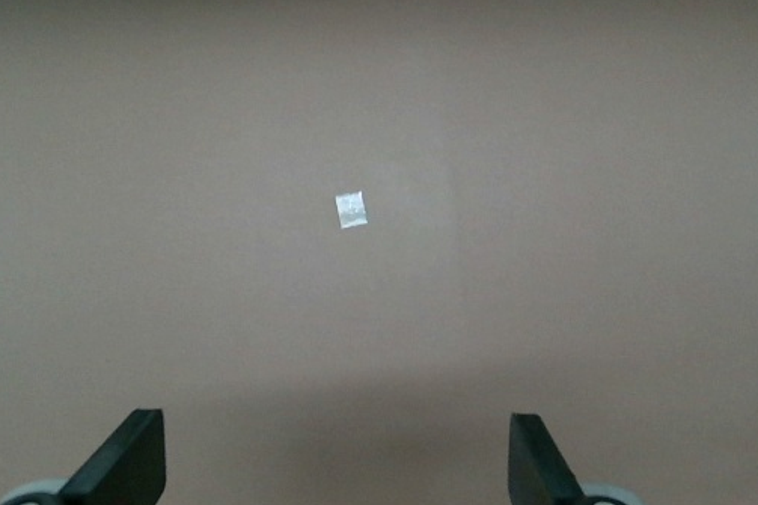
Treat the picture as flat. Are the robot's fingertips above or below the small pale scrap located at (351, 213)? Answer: Below
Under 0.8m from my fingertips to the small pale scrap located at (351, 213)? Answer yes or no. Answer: Yes
